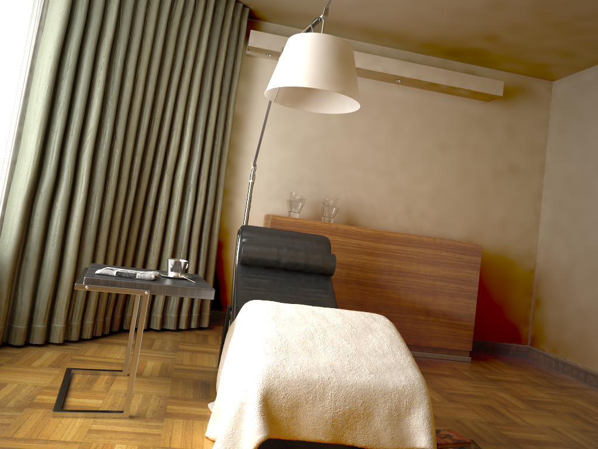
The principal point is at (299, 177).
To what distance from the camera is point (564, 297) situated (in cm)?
417

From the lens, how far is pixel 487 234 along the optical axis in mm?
4506

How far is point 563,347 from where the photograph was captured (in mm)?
4095

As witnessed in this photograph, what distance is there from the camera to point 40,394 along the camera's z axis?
2117 mm

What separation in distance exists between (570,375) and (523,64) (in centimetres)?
253

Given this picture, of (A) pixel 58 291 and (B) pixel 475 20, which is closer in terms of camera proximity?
(A) pixel 58 291

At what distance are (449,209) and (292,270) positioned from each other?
2.00 metres

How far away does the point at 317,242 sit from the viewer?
319 centimetres

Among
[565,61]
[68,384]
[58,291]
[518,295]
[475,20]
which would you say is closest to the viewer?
[68,384]

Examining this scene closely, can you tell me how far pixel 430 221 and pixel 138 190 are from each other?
244 centimetres

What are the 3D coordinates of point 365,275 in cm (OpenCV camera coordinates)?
(49, 72, 382)

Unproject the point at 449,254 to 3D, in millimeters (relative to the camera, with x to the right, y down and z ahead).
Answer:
(1154, 583, 3958)

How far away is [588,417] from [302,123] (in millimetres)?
2777

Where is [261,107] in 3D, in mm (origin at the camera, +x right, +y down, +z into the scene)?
(-304, -574, 4223)

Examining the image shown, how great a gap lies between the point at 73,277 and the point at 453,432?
6.90 ft

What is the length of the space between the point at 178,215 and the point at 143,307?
1.56m

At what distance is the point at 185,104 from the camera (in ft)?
11.9

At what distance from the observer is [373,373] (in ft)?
5.62

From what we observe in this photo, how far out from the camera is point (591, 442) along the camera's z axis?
2.48 m

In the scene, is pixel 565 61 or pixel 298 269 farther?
pixel 565 61

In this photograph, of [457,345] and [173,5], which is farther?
[457,345]

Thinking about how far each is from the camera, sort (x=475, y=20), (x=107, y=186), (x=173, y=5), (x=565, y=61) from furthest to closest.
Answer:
(x=565, y=61), (x=475, y=20), (x=173, y=5), (x=107, y=186)

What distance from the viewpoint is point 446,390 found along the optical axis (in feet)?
10.0
